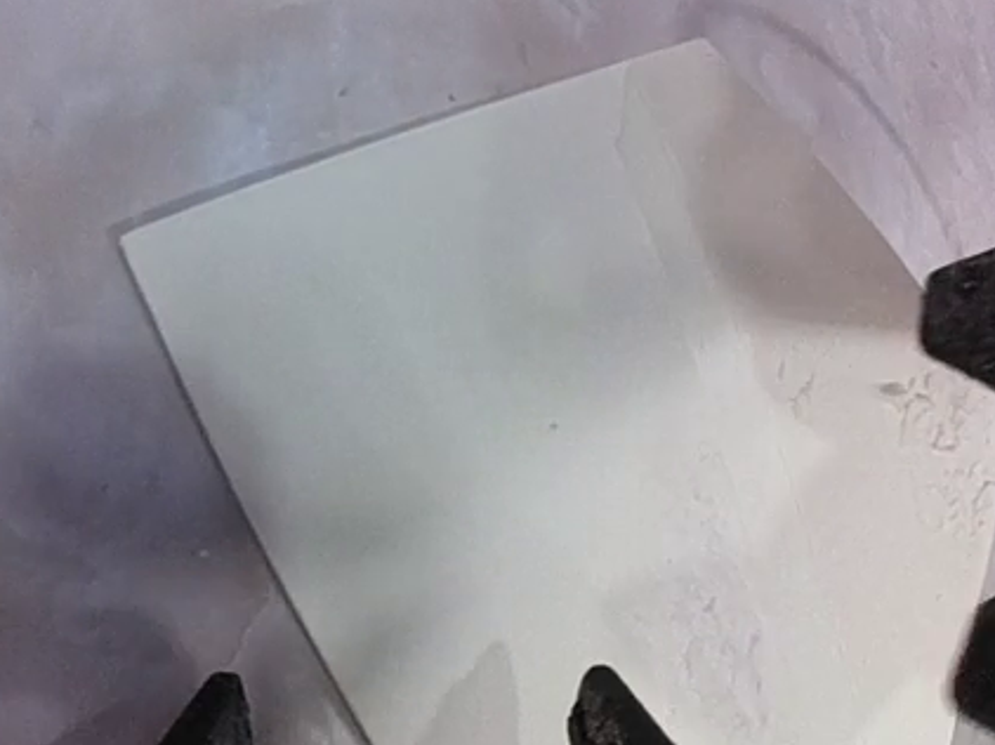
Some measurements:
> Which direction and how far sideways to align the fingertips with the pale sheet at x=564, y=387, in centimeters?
right by 2.7
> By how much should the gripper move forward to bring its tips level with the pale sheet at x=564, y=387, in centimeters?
5.5
